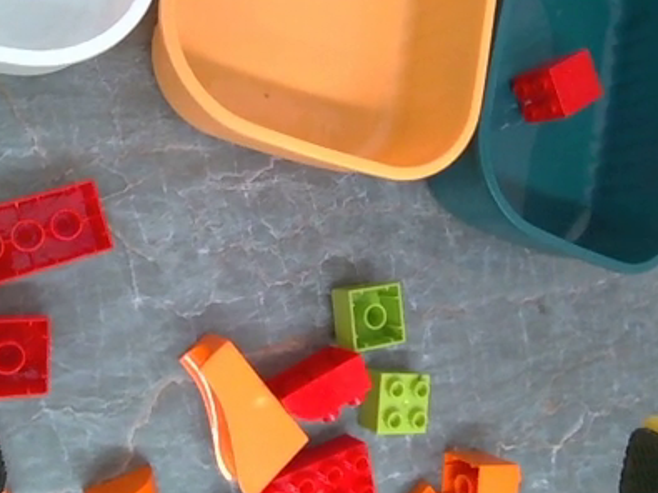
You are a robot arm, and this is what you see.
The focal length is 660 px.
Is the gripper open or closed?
The gripper looks open, with dark parts showing far apart at the left and right edges.

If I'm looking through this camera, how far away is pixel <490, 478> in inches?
14.5 inches

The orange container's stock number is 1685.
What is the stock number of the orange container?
1685

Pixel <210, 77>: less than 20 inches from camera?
yep

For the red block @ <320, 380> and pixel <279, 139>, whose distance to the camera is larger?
the red block @ <320, 380>

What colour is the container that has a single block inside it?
The container is dark teal.

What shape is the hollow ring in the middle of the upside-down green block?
A circle.

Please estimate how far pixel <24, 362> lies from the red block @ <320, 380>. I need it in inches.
5.2 inches

